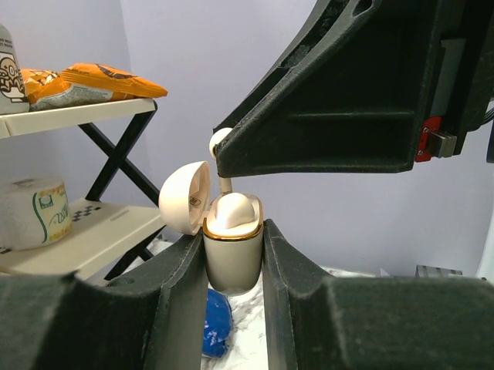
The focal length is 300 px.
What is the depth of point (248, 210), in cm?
11.3
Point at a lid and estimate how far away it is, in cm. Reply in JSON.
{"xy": [184, 194], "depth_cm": 10.2}
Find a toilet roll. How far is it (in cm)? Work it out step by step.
Location: (35, 213)
Edges: (32, 178), (36, 246)
Apparent size = sqrt((36 - 32)^2 + (246 - 178)^2) = 68 px
True size ≈ 10.9 cm
Depth = focal length * true size / apparent size = 300 * 10.9 / 68 = 48.1 cm
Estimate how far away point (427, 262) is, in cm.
70.2
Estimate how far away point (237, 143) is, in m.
0.124
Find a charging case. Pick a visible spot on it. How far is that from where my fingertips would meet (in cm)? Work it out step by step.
Where the fingertips would meet: pixel (236, 226), depth ≈ 14.9 cm
Charging case: pixel (230, 221), depth ≈ 10.8 cm
Ahead = object depth - fingertip depth = 10.8 - 14.9 = -4.1 cm
Right of the fingertips ≈ 0.0 cm
Down from the fingertips ≈ -0.7 cm
Straight-line distance = sqrt(ahead^2 + right^2 + down^2) = sqrt((-4.1)^2 + 0.0^2 + (-0.7)^2) = 4.2 cm
